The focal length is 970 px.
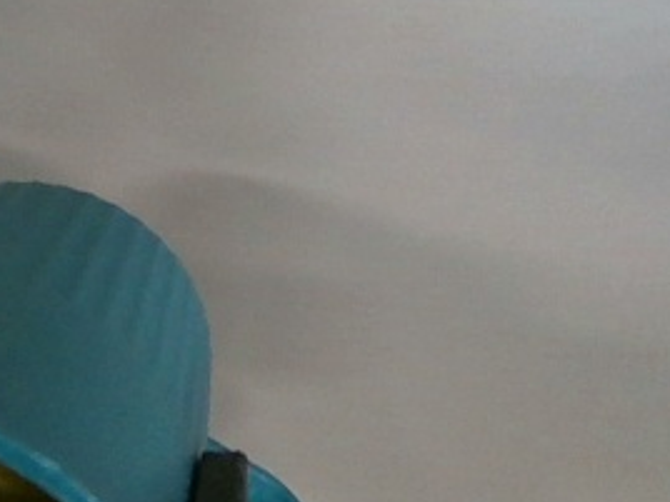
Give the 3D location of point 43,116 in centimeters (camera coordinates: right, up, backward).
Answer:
(-7.4, 3.4, -24.0)

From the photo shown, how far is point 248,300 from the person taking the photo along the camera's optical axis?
259 mm

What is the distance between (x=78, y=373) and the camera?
133 mm

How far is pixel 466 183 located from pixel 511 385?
0.059m

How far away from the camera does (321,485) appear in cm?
27.8

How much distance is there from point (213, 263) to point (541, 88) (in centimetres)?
9.5

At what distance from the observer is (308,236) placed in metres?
0.254

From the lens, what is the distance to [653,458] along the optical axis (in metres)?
0.281

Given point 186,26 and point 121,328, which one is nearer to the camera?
point 121,328

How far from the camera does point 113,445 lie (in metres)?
0.126

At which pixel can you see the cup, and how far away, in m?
(11, 323), 0.134 m

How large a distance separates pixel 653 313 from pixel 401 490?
0.276ft

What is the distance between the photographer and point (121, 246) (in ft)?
0.599

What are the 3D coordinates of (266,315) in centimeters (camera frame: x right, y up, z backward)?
(-1.9, -1.7, -26.1)

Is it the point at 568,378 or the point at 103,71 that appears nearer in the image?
the point at 103,71

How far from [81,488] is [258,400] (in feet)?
0.510

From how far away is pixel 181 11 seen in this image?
0.233 m
